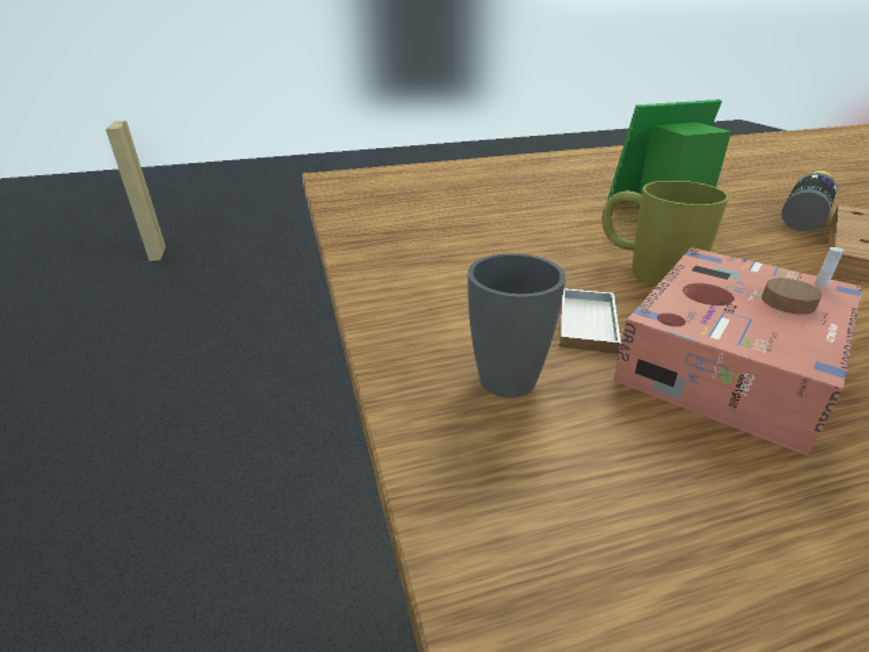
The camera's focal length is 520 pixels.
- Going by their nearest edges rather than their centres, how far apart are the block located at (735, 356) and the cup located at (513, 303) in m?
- 0.05 meters
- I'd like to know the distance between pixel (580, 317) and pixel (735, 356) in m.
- 0.15 meters
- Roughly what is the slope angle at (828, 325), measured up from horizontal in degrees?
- 0 deg
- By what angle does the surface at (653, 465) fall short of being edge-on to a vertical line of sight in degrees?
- 90 deg
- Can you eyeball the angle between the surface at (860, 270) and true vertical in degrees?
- 0 deg
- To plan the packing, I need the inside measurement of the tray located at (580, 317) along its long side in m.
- 0.08 meters
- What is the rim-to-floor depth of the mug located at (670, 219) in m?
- 0.08 meters
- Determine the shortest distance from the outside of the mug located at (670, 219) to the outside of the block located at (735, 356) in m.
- 0.02 meters
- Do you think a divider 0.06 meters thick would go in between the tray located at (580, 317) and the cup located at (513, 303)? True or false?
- False
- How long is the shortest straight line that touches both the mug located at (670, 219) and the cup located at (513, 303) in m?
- 0.18 meters
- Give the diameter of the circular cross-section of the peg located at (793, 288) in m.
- 0.03 meters
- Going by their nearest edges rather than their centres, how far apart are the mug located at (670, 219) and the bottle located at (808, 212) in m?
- 0.18 meters
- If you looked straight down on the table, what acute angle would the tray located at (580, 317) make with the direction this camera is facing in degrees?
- 13 deg
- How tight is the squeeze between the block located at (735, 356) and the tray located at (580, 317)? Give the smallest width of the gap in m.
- 0.01 meters
